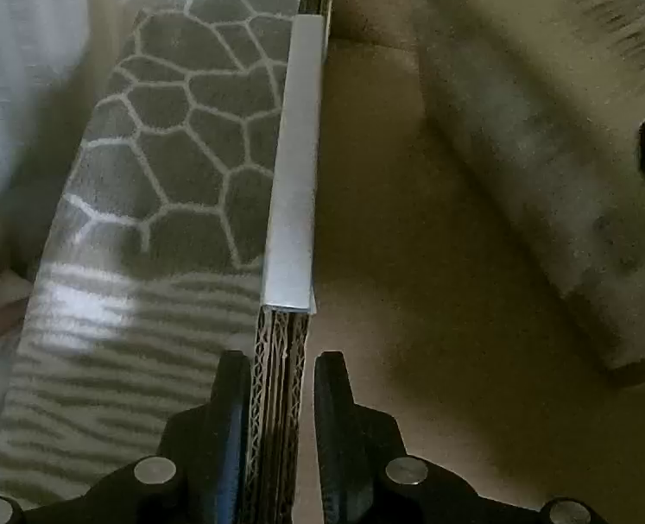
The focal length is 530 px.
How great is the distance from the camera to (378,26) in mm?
228

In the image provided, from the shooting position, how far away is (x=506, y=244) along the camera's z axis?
0.185 meters

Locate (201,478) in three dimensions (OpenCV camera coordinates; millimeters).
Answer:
(-16, 30, 69)

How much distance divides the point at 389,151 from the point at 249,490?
147mm

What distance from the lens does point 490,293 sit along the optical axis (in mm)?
174

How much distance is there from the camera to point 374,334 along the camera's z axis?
16.0 cm

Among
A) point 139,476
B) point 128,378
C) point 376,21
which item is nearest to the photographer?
point 139,476

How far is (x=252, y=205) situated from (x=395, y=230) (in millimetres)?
49

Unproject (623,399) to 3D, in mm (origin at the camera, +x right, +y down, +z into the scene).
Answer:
(108, 50, 164)

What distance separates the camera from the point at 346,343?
157 mm

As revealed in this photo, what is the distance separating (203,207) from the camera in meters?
0.174

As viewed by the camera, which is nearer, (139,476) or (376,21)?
(139,476)

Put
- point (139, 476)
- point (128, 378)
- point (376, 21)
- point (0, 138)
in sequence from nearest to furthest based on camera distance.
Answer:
point (139, 476) → point (128, 378) → point (376, 21) → point (0, 138)

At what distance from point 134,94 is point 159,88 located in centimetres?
1.1

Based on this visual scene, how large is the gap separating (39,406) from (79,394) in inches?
0.51

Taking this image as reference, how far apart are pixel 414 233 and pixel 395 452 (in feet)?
0.368

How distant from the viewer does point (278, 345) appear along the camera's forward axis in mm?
96

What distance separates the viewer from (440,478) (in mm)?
72

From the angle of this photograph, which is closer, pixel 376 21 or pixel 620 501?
pixel 620 501

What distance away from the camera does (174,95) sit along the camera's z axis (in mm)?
197

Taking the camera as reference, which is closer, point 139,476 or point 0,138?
point 139,476

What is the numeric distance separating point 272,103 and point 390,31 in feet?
0.240

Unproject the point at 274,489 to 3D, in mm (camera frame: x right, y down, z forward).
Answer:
(-7, 37, 82)
